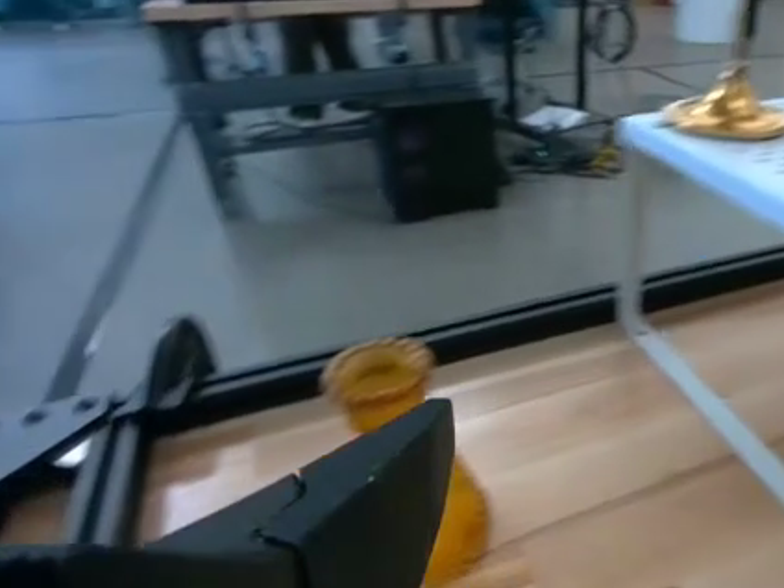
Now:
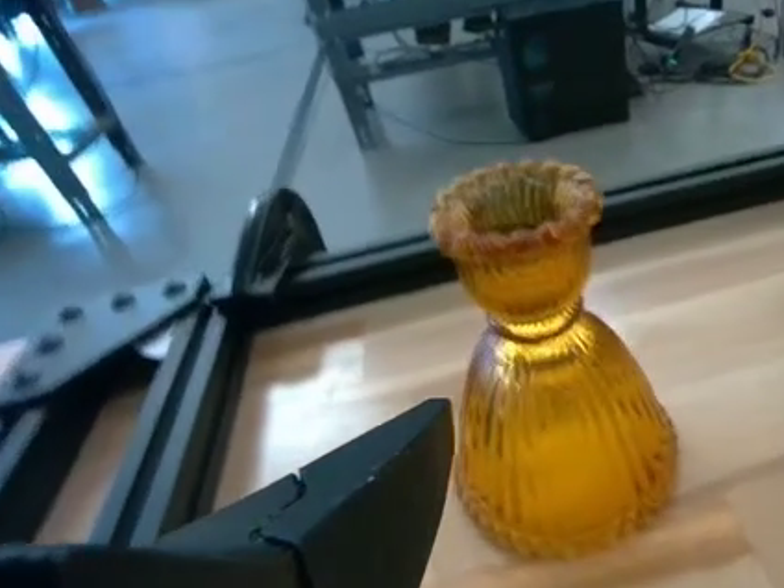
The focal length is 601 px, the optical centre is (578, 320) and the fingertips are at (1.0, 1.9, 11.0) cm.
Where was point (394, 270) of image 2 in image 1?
[278, 387]
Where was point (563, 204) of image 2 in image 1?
[408, 375]
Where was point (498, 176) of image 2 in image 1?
[369, 350]
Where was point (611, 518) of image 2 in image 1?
[442, 566]
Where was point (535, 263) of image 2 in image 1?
[390, 410]
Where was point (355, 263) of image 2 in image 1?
[247, 381]
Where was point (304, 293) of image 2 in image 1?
[203, 406]
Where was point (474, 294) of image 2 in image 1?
[350, 428]
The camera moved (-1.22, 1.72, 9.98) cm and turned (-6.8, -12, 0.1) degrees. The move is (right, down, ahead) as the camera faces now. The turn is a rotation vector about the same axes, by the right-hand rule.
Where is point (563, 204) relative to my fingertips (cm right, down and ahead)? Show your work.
In image 1: (408, 375)
Lens distortion: small
With the camera's turn undone = (408, 375) rotated by (6.8, 12, -0.1) degrees = (539, 303)
Parallax in y = 303 − 204 = 99 px
Pixels from centre = 303 − 320 = -17 px
Depth = (focal length × move down − pixels from centre × move ahead) ÷ parallax = (601 × 1.72 − (-17) × 9.98) ÷ 99 = (1033.72 − (-169.66)) ÷ 99 = 1203.38 ÷ 99 = 12.2 cm
Right of the camera = (x − centre x) × depth ÷ focal length = (563 − 578) × 12.2 ÷ 601 = -0.3 cm
Down from the camera = (y − centre y) × depth ÷ focal length = (204 − 320) × 12.2 ÷ 601 = -2.4 cm
Offset = (right, down, depth) − fingertips = (-0.3, -2.4, 12.2) − (1.0, 1.9, 11.0) = (-1.3, -4.3, 1.2) cm
Between the fingers? no
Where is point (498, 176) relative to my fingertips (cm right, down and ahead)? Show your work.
In image 1: (369, 350)
Lens distortion: small
With the camera's turn undone = (369, 350) rotated by (6.8, 12, -0.1) degrees = (502, 279)
Parallax in y = 279 − 176 = 103 px
Pixels from centre = 279 − 320 = -41 px
Depth = (focal length × move down − pixels from centre × move ahead) ÷ parallax = (601 × 1.72 − (-41) × 9.98) ÷ 103 = (1033.72 − (-409.18)) ÷ 103 = 1442.9 ÷ 103 = 14.0 cm
Right of the camera = (x − centre x) × depth ÷ focal length = (498 − 578) × 14.0 ÷ 601 = -1.9 cm
Down from the camera = (y − centre y) × depth ÷ focal length = (176 − 320) × 14.0 ÷ 601 = -3.4 cm
Offset = (right, down, depth) − fingertips = (-1.9, -3.4, 14.0) − (1.0, 1.9, 11.0) = (-2.9, -5.3, 3.0) cm
Between the fingers? no
